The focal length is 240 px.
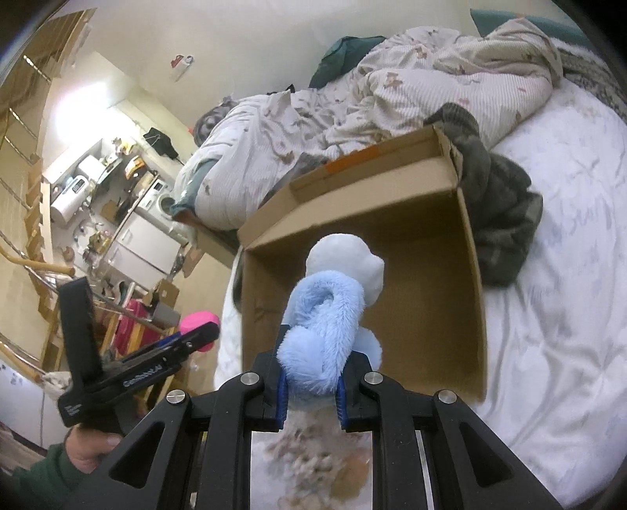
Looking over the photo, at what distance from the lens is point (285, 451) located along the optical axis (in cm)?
25.4

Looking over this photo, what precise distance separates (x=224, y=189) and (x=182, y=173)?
1.282ft

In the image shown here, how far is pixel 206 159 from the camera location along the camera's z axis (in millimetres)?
686

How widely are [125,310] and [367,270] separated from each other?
164.2cm

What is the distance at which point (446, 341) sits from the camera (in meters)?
0.241

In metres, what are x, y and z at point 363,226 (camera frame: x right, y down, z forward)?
(0.058, -0.050, 0.262)

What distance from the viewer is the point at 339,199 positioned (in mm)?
315

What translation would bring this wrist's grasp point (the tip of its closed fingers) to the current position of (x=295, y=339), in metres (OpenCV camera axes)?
(-0.008, -0.009, -0.034)

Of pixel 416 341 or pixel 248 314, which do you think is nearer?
pixel 416 341

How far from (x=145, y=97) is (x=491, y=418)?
430.8cm

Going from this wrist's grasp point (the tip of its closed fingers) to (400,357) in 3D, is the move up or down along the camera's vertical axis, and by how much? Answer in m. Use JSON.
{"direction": "down", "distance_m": 0.069}

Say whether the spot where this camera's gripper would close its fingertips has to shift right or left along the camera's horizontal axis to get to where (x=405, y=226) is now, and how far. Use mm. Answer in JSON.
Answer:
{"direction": "right", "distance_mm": 104}

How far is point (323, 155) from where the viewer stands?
458 mm

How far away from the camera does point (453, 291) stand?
0.820 feet

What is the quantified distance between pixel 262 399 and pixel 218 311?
157.4 centimetres

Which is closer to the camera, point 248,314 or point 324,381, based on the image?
point 324,381

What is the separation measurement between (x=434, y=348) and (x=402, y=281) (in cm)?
9.5

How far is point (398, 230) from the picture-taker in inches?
10.52

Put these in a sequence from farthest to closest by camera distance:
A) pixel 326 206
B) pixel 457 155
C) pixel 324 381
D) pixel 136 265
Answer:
1. pixel 136 265
2. pixel 326 206
3. pixel 457 155
4. pixel 324 381

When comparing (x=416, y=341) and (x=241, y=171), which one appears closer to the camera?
(x=416, y=341)

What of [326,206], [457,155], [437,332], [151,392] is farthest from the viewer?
[151,392]

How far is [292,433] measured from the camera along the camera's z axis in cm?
29.7

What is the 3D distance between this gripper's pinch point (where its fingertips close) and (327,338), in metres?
0.036

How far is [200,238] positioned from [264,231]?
684 millimetres

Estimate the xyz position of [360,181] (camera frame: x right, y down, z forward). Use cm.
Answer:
(7.8, -14.4, 36.3)

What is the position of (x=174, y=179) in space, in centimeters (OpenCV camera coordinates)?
(-185.7, -124.5, 270.3)

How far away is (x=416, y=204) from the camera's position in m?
0.206
